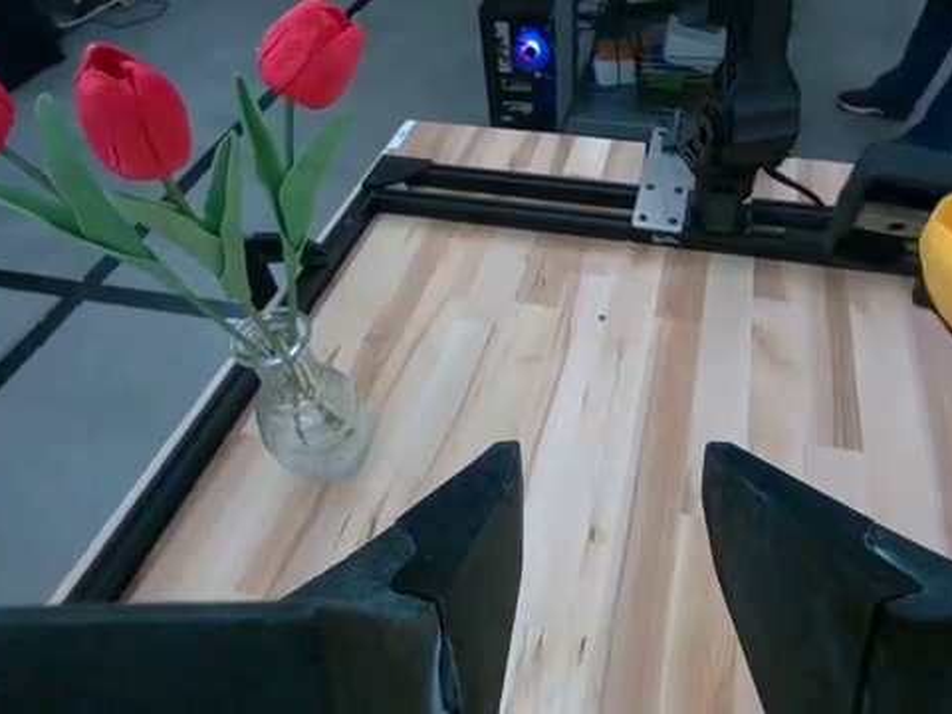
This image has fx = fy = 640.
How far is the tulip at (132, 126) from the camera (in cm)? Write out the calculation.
Physical size ≈ 4.2 cm
Opposite edges: (132, 56), (132, 179)
Size in pixels = 179 − 56 = 123 px
Distance from the camera = focal length × physical size ÷ size in pixels = 640 × 4.2 ÷ 123 = 21.9 cm
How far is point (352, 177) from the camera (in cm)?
226.0
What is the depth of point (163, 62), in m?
2.89
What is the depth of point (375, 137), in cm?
243.5
